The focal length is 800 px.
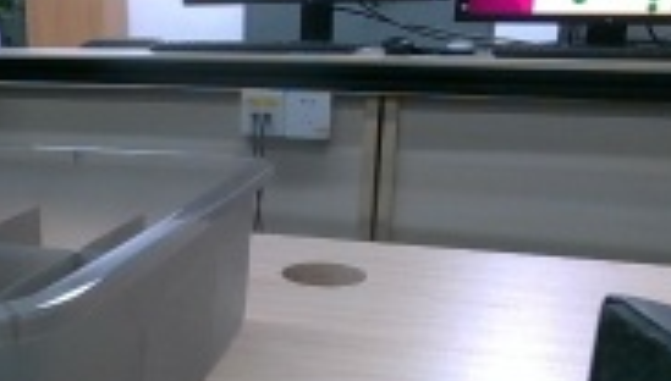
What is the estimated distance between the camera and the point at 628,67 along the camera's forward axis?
1.174 meters

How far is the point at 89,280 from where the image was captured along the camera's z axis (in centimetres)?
17.8

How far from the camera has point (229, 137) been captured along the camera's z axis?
1.476m

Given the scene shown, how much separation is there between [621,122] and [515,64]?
18.1 cm

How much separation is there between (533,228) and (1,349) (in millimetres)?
1216

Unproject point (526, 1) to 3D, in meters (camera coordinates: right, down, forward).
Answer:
(0.362, -0.364, 1.699)

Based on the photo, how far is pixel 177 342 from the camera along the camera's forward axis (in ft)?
0.881

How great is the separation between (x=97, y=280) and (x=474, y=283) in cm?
31.4

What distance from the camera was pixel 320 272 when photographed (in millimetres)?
468

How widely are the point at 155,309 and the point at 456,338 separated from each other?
0.177 m

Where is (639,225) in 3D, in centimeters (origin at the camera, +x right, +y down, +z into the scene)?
(44.4, 5.7, 127.2)

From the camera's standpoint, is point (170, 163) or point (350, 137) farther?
point (350, 137)

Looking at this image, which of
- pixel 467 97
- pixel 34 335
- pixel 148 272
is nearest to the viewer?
pixel 34 335

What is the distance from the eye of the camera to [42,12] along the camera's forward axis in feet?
7.364

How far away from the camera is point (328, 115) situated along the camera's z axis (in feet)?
4.690

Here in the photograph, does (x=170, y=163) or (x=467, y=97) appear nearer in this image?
(x=170, y=163)

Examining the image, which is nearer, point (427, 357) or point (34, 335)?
point (34, 335)

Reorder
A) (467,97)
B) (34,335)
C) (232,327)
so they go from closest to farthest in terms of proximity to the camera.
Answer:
(34,335)
(232,327)
(467,97)

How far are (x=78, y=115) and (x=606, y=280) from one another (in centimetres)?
123.4

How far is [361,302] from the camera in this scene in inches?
16.48

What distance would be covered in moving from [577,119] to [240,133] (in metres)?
0.563

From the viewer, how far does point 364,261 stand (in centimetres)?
49.6

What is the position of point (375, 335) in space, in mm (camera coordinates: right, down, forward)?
(18, 68, 376)
